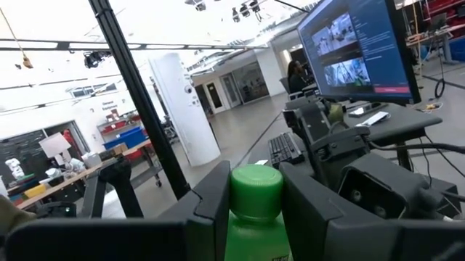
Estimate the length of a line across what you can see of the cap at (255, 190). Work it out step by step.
Real span ≈ 2.3 cm
Edge pixels: (253, 221), (258, 164)
Span in the image = √((258 - 253)² + (221 - 164)²) = 57 px
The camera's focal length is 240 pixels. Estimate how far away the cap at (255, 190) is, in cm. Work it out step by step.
Depth = focal length · real span / span in the image = 240 · 2.3 / 57 = 9.7 cm
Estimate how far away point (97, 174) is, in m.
0.669
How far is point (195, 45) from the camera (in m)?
5.355
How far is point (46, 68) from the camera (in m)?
4.465
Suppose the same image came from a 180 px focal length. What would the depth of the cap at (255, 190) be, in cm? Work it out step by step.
Depth = focal length · real span / span in the image = 180 · 2.3 / 57 = 7.3 cm
